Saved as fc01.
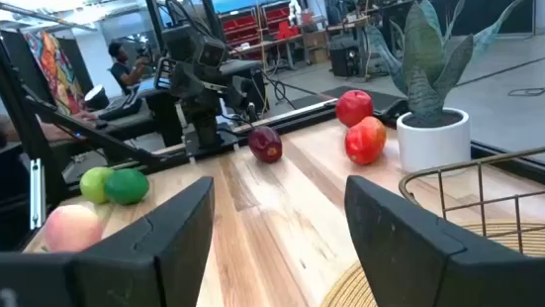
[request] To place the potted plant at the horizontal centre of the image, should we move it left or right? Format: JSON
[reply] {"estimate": "left"}
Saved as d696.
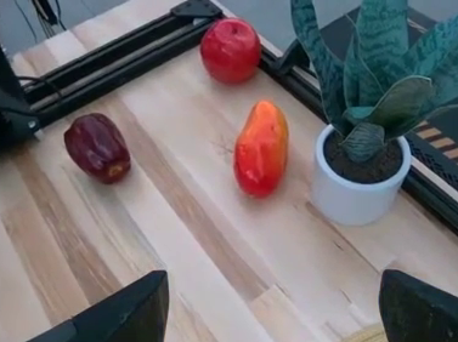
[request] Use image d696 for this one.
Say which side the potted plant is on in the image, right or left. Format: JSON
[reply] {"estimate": "right"}
